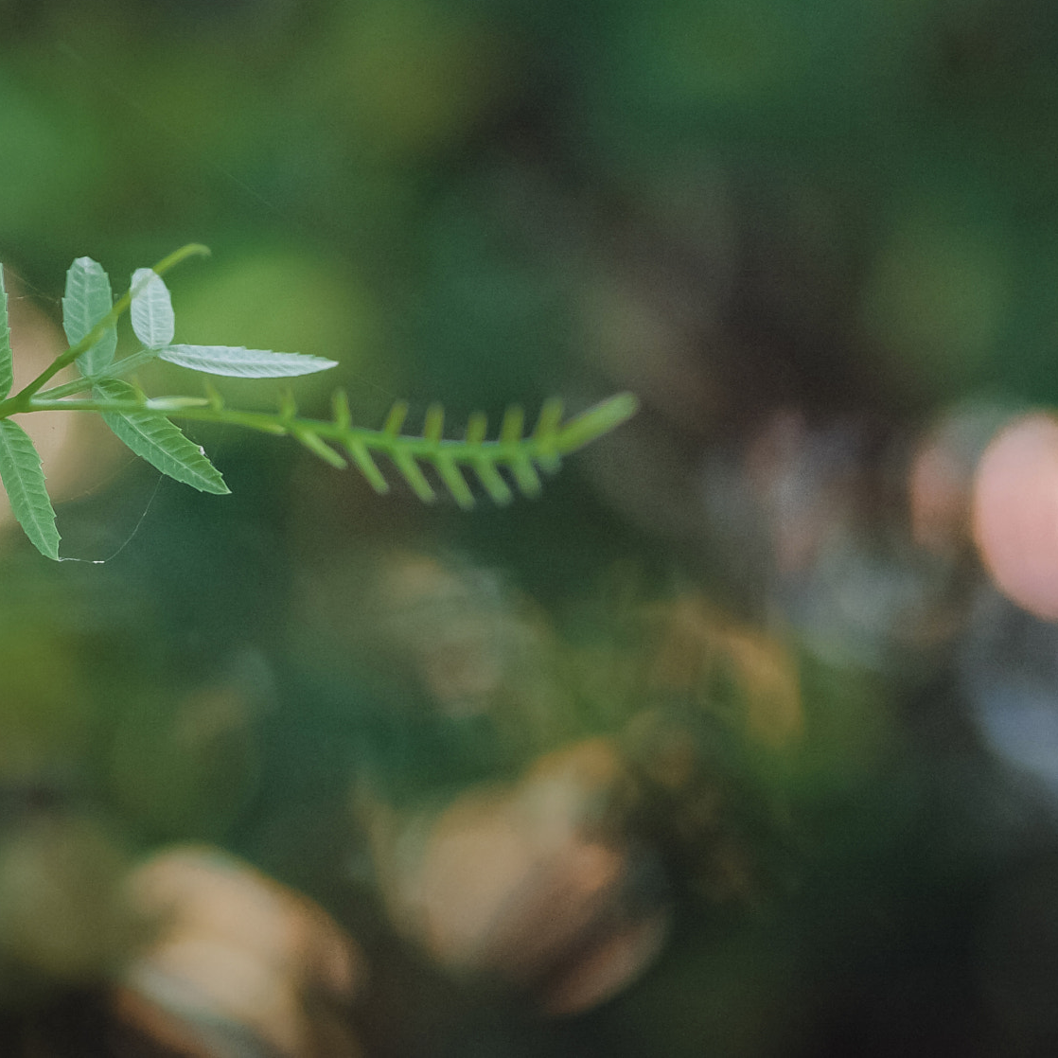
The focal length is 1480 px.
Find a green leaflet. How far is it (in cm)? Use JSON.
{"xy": [241, 361], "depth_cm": 17.5}
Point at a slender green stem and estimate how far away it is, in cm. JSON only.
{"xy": [260, 421], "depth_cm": 17.0}
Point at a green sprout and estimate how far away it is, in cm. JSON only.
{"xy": [150, 414], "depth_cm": 17.6}
